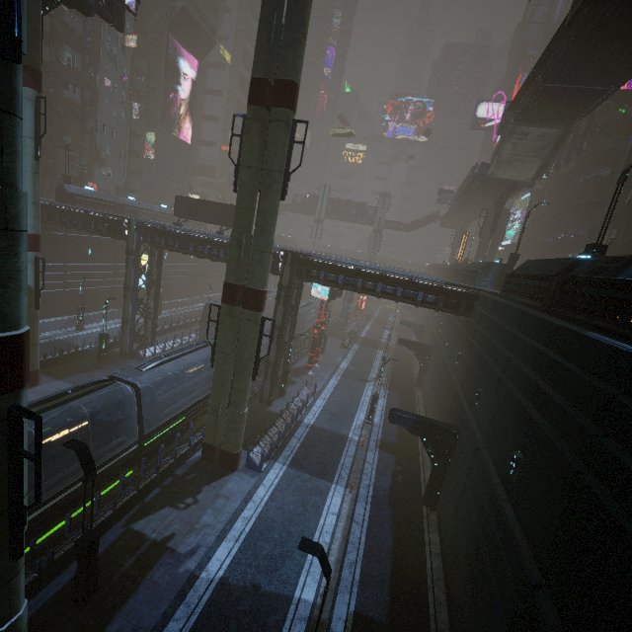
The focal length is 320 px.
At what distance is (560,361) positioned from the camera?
28.7 ft

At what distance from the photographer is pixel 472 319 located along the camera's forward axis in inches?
783

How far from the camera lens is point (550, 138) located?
93.1ft

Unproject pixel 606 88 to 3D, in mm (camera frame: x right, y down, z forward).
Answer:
(19010, -14879, 20656)

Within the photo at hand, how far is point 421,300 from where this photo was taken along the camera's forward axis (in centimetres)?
2070

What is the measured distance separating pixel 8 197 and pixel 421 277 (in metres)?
18.4

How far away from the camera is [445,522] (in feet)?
51.6

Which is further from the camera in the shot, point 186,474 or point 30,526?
point 186,474

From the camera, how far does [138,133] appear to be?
2135 inches

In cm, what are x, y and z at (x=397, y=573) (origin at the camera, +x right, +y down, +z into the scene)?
(348, 1098, 1348)

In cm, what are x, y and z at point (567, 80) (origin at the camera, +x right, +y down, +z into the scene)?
(1637, -1534, 2058)

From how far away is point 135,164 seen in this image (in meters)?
55.0

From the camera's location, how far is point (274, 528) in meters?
14.4

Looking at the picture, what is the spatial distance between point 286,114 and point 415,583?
2055cm

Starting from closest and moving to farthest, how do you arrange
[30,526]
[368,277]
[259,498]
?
[30,526], [259,498], [368,277]

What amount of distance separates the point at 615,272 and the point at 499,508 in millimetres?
7836

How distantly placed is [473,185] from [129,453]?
142 feet

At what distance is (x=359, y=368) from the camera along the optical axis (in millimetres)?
36969

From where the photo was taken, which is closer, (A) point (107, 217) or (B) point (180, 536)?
(B) point (180, 536)

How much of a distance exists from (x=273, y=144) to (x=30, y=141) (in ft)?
49.9

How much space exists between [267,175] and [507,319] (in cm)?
1232

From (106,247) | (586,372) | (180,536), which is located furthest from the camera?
(106,247)
